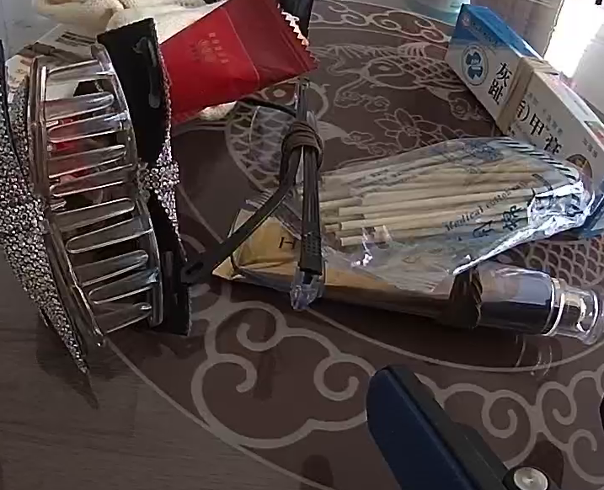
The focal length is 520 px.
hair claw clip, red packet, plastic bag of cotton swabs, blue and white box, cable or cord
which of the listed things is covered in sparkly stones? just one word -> clip
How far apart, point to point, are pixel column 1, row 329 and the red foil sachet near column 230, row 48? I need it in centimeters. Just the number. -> 11.1
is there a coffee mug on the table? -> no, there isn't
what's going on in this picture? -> a gripper reaches toward a cluttered brown table with swirly patterns, holding things like a sparkly hair claw clip, a red packet, a bag of thin sticks and a small blue and white box.
